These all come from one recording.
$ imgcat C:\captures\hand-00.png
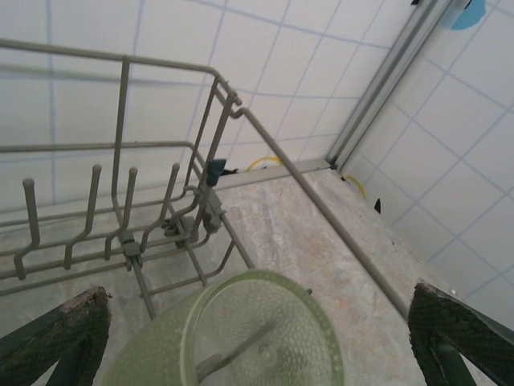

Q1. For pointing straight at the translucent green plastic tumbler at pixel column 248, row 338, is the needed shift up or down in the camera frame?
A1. Down

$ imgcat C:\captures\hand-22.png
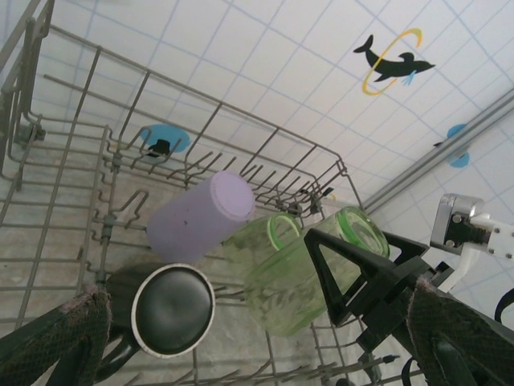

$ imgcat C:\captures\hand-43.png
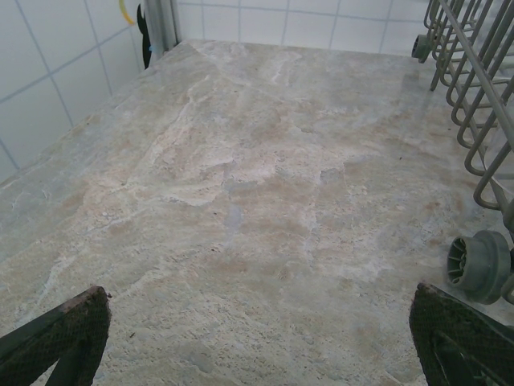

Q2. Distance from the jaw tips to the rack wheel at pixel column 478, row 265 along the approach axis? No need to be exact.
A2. 2 inches

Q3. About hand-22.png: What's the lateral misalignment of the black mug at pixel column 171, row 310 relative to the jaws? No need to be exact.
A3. Left 3 inches

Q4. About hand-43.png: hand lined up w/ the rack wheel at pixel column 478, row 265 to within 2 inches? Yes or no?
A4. No

